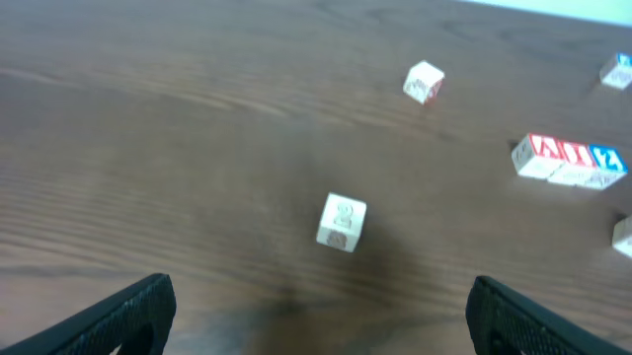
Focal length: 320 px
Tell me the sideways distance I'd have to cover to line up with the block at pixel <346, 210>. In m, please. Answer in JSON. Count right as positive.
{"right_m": 0.021}
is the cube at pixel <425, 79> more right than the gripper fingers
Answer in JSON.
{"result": true}
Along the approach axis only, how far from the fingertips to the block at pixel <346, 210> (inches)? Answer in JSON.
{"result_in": 5.3}
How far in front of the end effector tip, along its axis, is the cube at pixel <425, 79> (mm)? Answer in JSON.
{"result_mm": 293}
